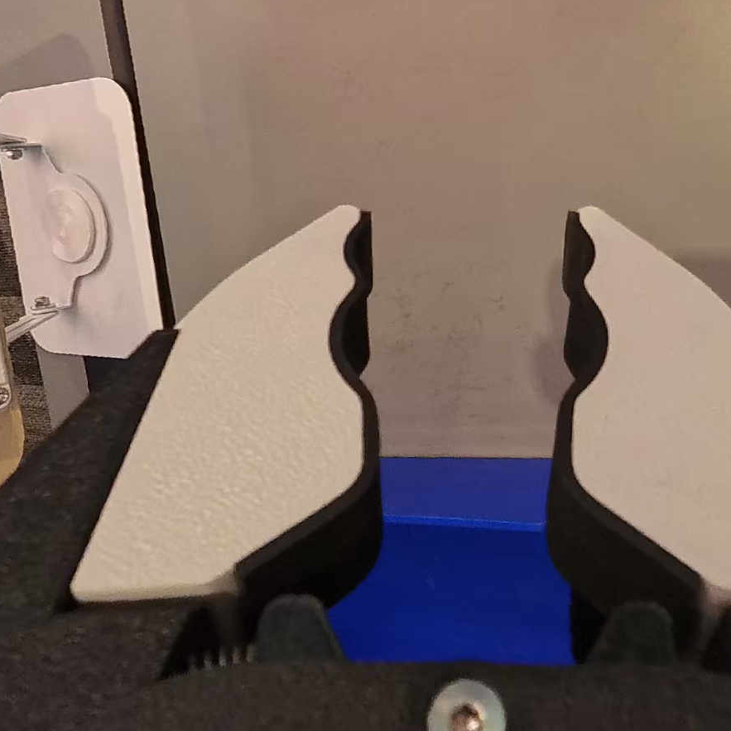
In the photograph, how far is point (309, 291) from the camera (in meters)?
0.104

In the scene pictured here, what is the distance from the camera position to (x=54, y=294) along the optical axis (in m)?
0.621

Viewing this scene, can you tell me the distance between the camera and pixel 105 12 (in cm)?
50.7

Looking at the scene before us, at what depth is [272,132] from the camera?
0.459m

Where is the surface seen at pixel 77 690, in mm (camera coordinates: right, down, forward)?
(-22, 25, 64)

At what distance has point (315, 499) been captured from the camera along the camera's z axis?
75 mm

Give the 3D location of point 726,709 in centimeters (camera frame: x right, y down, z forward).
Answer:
(2.8, 2.5, 5.2)

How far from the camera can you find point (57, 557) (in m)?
0.073

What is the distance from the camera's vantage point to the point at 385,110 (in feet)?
1.337

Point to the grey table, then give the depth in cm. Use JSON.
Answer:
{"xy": [626, 19], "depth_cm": 31.3}

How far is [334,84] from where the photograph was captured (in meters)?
0.421
